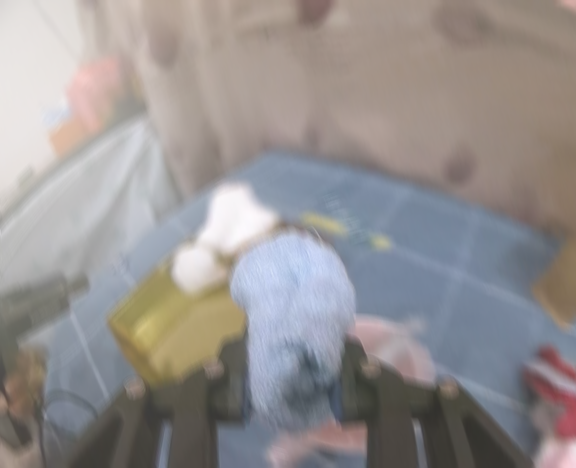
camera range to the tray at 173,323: 0.29 m.
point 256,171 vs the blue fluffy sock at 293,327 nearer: The blue fluffy sock at 293,327.
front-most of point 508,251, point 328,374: Point 328,374.
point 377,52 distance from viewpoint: 0.31 m.
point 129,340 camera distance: 0.27 m.
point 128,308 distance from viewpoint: 0.27 m.
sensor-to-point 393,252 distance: 0.32 m.
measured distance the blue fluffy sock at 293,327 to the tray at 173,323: 0.27 m.
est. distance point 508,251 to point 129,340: 0.52 m.
